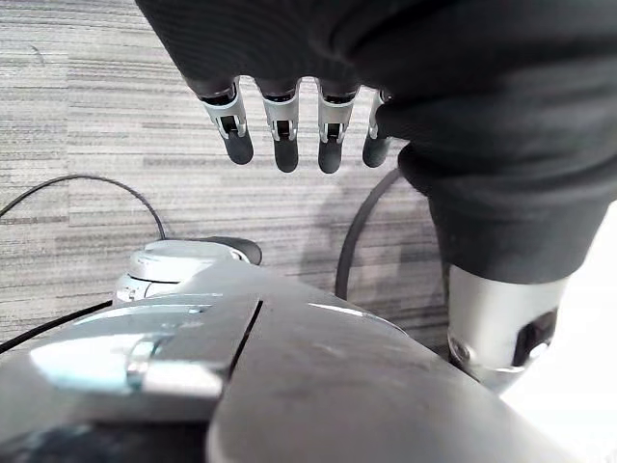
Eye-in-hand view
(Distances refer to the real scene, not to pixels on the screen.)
The Euclidean distance from pixel [164, 391] to pixel [137, 26] measures 68.3 cm.
Pixel [137, 26] is at a depth of 52.8 cm.
When pixel [477, 133] and pixel [439, 343] are compared by distance to the camera, the closer is pixel [477, 133].
The camera sees pixel [434, 294] at a depth of 61.5 cm.
Pixel [469, 239] lies at roughly 6.5 cm from the camera.
